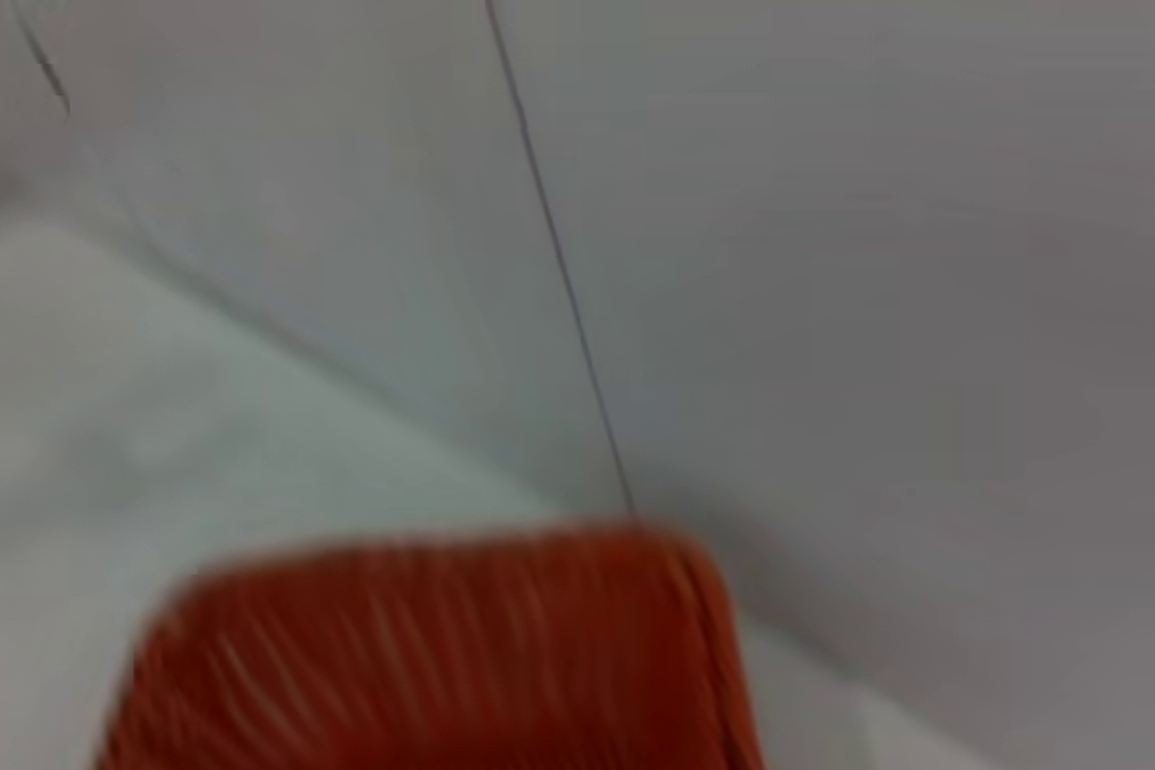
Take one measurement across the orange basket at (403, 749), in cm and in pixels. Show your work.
Actual span ≈ 20.8 cm
Opposite edges: (106, 743), (755, 743)
Span in pixels = 755 − 106 = 649 px
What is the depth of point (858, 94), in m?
0.266
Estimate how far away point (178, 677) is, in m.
0.419
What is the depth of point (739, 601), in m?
0.476
